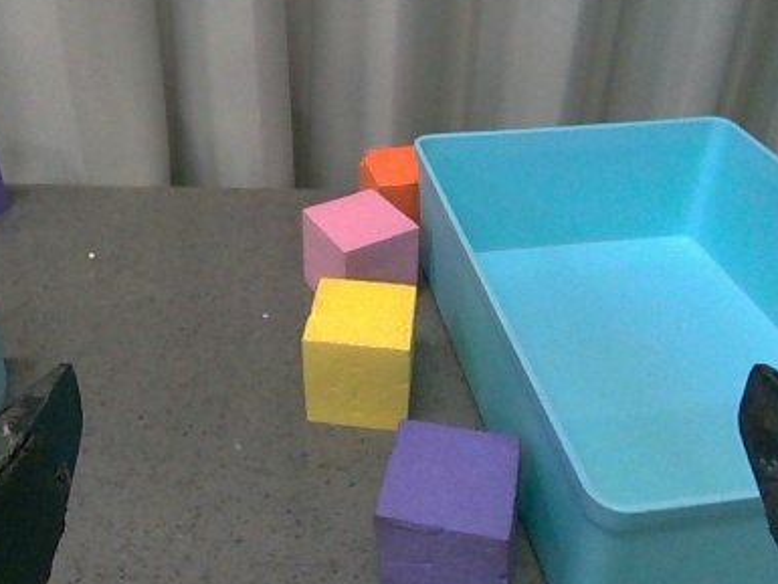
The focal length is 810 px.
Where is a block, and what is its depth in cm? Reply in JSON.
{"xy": [445, 504], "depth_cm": 35.2}
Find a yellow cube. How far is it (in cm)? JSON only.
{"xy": [356, 346], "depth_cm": 43.9}
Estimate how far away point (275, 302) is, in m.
0.57
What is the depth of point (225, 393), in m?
0.50
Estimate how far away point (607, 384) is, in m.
0.50
